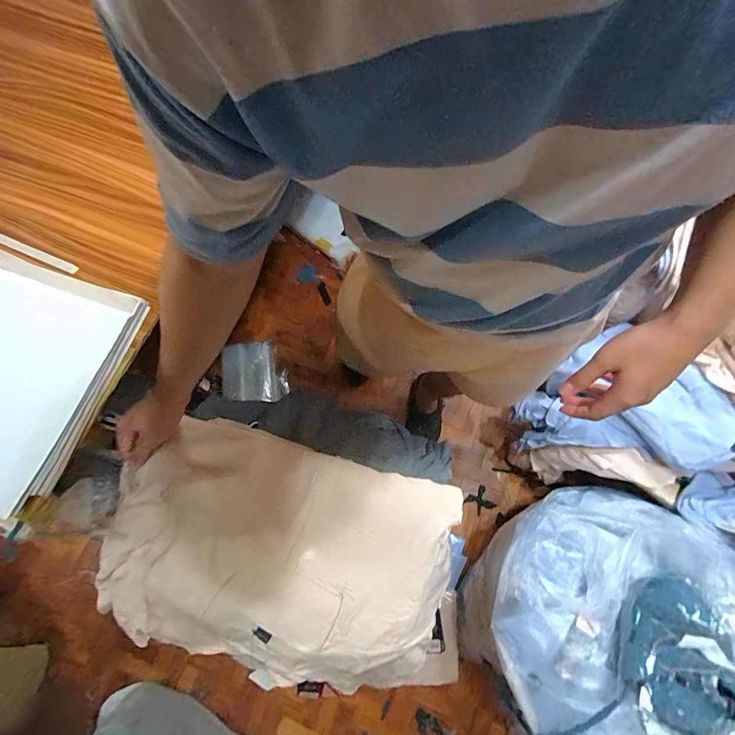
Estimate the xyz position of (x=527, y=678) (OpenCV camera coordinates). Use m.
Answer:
(0.283, 0.550, 0.691)

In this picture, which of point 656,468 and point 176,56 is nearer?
point 176,56

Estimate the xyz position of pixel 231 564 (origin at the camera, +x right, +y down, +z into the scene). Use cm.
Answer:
(-21.1, 30.6, 60.5)

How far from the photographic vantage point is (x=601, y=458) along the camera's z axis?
2.902ft

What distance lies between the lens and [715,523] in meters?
0.788

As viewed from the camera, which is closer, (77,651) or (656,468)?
(656,468)

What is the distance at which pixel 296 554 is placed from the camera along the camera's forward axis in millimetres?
616

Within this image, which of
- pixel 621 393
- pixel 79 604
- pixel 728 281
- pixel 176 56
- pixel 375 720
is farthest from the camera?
pixel 79 604

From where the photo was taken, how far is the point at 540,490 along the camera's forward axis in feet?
3.933

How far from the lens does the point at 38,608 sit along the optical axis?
1087mm

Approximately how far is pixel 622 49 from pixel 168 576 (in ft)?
2.462

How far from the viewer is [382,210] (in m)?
0.291

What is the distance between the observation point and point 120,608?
2.008ft

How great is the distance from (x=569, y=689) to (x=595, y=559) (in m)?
0.214

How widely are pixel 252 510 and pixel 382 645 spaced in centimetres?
29.1

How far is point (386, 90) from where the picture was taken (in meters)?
0.198

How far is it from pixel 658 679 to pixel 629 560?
0.173 m

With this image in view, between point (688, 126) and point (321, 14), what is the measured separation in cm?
18.1

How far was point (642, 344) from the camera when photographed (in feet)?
1.310

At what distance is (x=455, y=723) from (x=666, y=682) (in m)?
0.700

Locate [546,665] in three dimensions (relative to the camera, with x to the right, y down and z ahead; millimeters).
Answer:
(311, 518, 679)

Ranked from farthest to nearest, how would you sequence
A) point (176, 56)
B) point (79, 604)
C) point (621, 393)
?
point (79, 604), point (621, 393), point (176, 56)

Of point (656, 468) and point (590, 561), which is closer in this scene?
point (590, 561)
